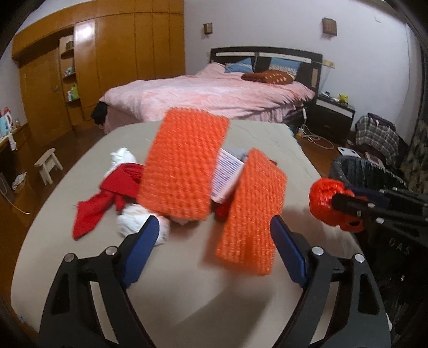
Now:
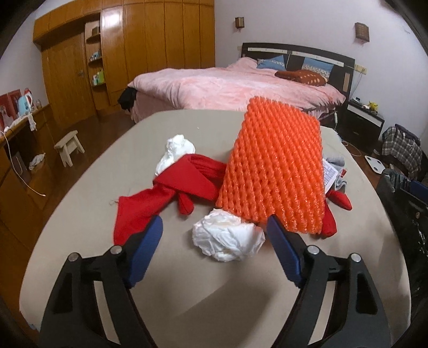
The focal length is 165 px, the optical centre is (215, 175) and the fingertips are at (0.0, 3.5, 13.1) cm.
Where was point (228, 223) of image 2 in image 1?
[135, 213]
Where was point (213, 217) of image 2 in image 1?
[128, 209]
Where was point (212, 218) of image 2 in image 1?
[126, 210]
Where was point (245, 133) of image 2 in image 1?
[157, 141]
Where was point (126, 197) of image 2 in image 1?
[83, 202]
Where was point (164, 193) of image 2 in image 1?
[106, 196]
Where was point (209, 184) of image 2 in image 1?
[136, 186]
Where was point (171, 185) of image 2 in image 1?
[110, 189]
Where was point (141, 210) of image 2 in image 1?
[91, 210]
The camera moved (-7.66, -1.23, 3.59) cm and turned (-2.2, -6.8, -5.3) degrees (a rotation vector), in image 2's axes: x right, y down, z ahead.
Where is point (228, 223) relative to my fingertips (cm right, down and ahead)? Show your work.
In image 1: (135, 213)
Lens distortion: too large to triangulate
Depth by eye ≈ 12.9 cm
Right of the camera = (x − centre x) × depth / focal length = (228 − 215) × 12.9 / 165 = 1.0 cm
Down from the camera = (y − centre y) × depth / focal length = (223 − 175) × 12.9 / 165 = 3.8 cm
From the fingertips = (right, down, depth) − fingertips = (1.0, 3.8, 12.9) − (0.0, 3.5, 13.1) = (1.0, 0.3, -0.2) cm
Between the fingers? yes
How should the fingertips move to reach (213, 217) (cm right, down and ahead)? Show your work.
In image 1: (128, 209)
Lens distortion: too large to triangulate
Depth by eye ≈ 13.7 cm
Right of the camera = (x − centre x) × depth / focal length = (213 − 215) × 13.7 / 165 = -0.2 cm
Down from the camera = (y − centre y) × depth / focal length = (217 − 175) × 13.7 / 165 = 3.5 cm
From the fingertips = (right, down, depth) − fingertips = (-0.2, 3.5, 13.7) − (0.0, 3.5, 13.1) = (-0.2, 0.0, 0.6) cm
Between the fingers? maybe
